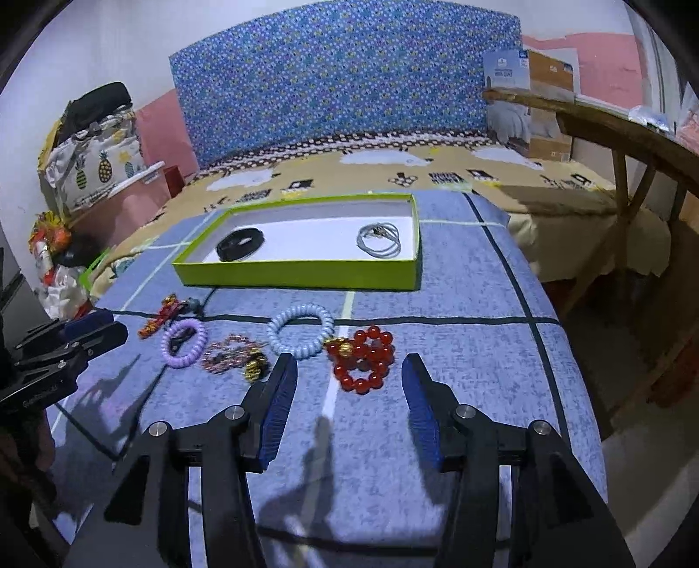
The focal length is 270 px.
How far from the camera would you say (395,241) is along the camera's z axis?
11.47 inches

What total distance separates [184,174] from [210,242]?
141.1 cm

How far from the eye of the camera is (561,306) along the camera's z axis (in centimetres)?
56.8

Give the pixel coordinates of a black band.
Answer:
[240,242]

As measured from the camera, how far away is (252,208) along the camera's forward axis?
1.222ft

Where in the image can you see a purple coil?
(185, 343)

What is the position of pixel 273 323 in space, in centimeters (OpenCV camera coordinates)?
(-6.1, 2.5, 21.3)

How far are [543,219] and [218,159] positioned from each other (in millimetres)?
1566

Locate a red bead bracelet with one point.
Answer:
(362, 358)

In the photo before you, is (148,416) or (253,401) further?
(148,416)

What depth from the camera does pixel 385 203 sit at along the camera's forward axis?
1.094ft

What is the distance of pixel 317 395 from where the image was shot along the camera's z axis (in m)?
0.167

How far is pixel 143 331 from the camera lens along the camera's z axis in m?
0.226

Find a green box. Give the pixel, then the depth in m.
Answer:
(296,274), 0.243 m

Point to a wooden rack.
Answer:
(611,144)

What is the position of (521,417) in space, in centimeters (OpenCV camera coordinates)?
(10.9, 7.8, 13.0)

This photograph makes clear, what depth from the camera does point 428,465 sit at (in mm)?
122

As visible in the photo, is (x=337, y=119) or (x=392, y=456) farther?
(x=337, y=119)

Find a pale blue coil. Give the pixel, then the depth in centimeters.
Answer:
[301,332], 21.1 centimeters

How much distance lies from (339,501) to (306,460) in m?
0.032

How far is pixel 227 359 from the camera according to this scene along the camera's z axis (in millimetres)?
193

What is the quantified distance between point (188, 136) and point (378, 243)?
157.0 centimetres

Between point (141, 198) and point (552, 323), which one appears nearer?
point (552, 323)
